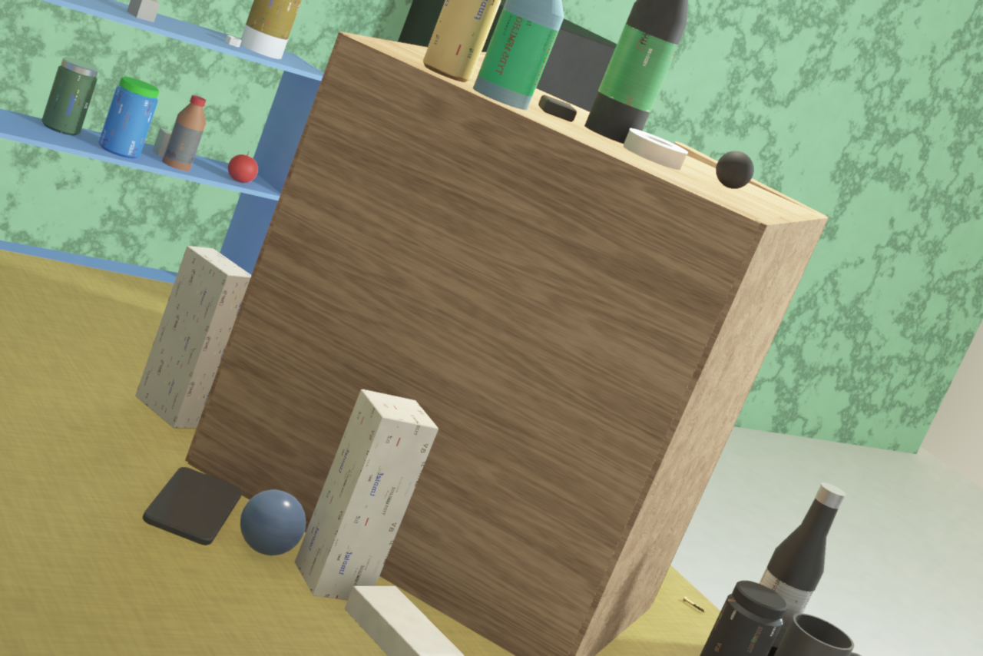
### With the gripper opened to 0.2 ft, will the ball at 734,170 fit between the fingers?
yes

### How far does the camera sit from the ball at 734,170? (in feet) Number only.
5.2

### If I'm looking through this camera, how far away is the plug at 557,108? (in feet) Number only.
5.3

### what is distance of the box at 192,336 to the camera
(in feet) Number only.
5.8

